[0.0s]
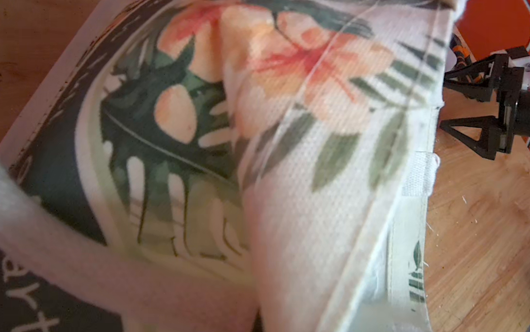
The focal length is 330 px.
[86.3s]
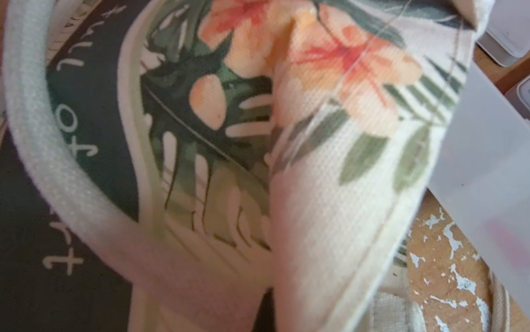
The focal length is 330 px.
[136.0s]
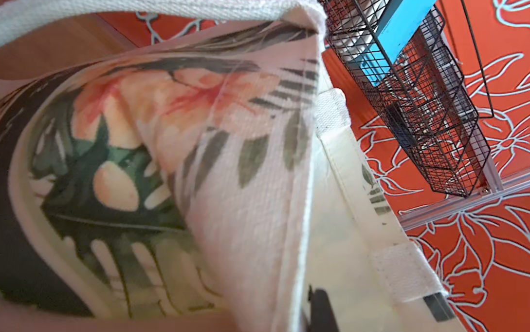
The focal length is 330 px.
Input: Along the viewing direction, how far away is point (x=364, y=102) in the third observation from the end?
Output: 3.0 inches
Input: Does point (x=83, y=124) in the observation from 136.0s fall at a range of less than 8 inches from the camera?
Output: yes
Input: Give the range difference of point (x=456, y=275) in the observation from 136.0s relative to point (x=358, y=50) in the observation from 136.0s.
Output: 21.7 inches
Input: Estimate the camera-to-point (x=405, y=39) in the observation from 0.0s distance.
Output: 3.3 inches
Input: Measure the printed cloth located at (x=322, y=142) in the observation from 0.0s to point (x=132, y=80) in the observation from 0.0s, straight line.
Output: 2.5 inches
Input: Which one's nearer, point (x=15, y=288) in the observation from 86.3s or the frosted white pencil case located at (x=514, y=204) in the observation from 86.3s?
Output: point (x=15, y=288) in the observation from 86.3s
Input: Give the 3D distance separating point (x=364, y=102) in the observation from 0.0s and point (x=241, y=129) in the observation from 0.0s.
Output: 1.2 inches
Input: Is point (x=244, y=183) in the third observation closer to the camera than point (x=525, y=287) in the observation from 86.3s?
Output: yes
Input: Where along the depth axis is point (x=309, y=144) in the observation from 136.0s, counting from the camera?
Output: 3.9 inches
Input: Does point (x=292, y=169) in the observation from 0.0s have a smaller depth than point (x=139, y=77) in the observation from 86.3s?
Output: yes
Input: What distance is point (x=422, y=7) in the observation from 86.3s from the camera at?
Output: 4.0 inches
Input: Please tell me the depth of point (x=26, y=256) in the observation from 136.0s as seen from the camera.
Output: 5.4 inches
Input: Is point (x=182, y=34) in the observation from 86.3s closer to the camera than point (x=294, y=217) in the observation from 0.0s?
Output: no
